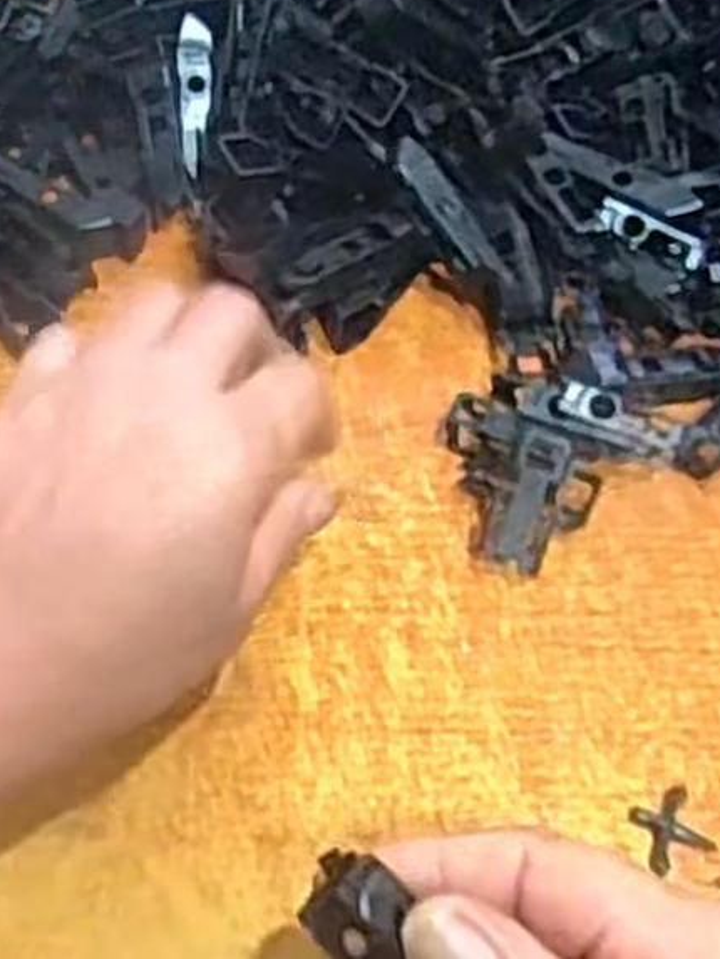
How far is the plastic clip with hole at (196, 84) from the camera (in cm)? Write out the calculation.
Edge pixels: (194, 14), (194, 178)
True size ≈ 6.3 cm
Size in the image = 178 - 14 = 164 px
Focal length ≈ 1300 px
Depth = focal length · true size / size in the image = 1300 · 6.3 / 164 = 49.9 cm
